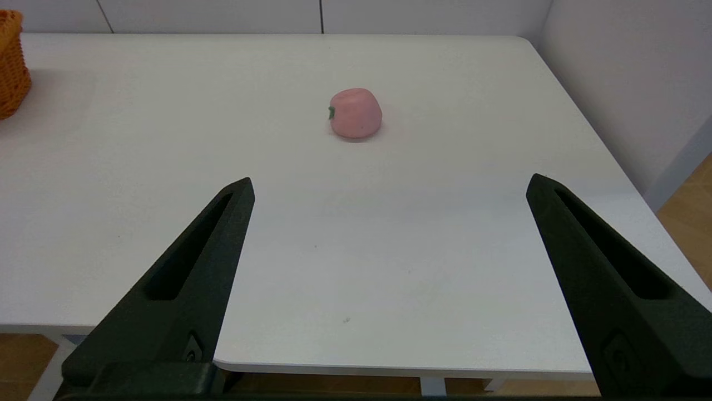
Looking at this photo, what's the depth of the peach at pixel (356, 113)?
Options: 579 mm | 400 mm
400 mm
What's the length of the vector from the surface at (176, 71) to the peach at pixel (356, 113)?
Options: 1299 mm | 654 mm | 166 mm | 330 mm
330 mm
Please report the distance between the lens and the surface at (308, 232).
Options: 320 mm | 1111 mm | 596 mm
320 mm
